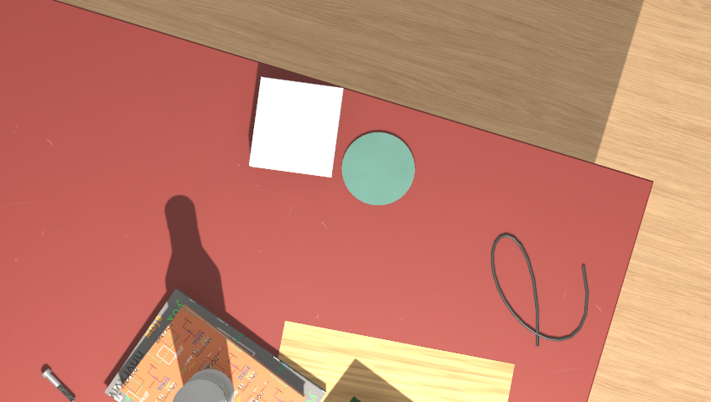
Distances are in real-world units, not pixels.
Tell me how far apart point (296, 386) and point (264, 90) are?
1.210ft

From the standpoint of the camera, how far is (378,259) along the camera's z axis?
182.6 cm

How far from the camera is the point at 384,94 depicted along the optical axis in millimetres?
2734

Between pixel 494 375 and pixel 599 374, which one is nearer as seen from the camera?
pixel 494 375

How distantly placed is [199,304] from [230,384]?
117mm

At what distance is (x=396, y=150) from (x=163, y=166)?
0.291 m

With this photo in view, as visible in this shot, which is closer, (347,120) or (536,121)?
(347,120)

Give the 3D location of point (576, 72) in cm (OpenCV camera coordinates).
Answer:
(41.4, -24.1, 273.7)

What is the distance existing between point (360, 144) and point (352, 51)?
0.935 m

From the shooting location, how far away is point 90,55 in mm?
1827

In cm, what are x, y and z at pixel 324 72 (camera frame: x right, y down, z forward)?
(-5.9, -24.1, 273.4)

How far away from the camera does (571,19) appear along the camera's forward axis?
273.8 cm

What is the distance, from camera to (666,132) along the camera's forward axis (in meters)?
2.736

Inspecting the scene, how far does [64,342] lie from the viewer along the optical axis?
182.3cm

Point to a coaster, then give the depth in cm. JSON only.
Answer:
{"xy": [378, 168], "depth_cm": 182.3}

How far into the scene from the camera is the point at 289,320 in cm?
182.5

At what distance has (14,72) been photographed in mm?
1827
